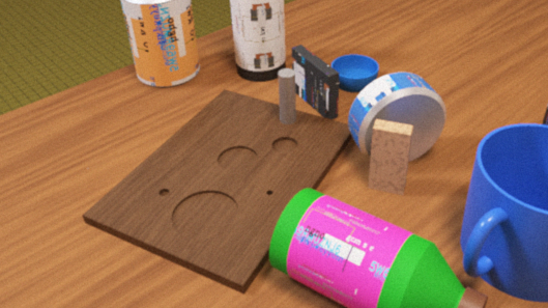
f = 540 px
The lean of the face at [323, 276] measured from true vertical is 14 deg.
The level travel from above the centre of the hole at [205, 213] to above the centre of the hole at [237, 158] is 7.2 cm.
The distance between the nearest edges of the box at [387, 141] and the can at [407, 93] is 0.7 cm.
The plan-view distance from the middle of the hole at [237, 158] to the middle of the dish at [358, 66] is 18.9 cm.
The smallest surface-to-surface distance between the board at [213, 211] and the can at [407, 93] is 1.4 cm.
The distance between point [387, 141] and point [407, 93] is 4.5 cm.
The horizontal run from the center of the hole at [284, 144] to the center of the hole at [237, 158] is 4.8 cm.
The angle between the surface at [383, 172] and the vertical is 0 deg.
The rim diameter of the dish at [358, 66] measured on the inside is 5.1 cm.
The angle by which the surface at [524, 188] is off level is 88 deg.
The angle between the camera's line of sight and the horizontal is 40 deg.
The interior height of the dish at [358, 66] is 1.6 cm.
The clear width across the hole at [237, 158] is 3.7 cm.
